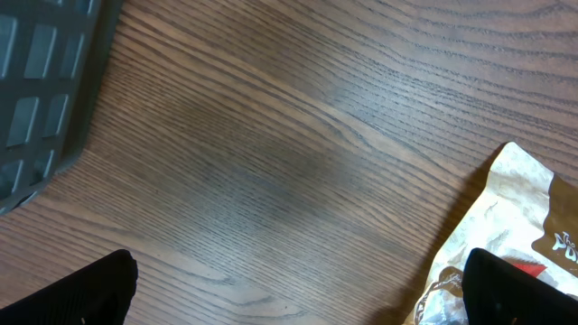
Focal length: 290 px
Query: The spot at pixel [255, 69] or the spot at pixel [124, 290]: which one is nearer the camera?
[1] the spot at pixel [255, 69] [2] the spot at pixel [124, 290]
Result: [2] the spot at pixel [124, 290]
Query: Give the depth of the spot at pixel [521, 246] relative to the camera.
[1] 12.2cm [2] 19.1cm [3] 30.1cm
Result: [2] 19.1cm
Query: Let me know the depth of the spot at pixel [78, 86].
[1] 18.1cm [2] 27.7cm [3] 64.5cm [4] 42.2cm
Result: [1] 18.1cm
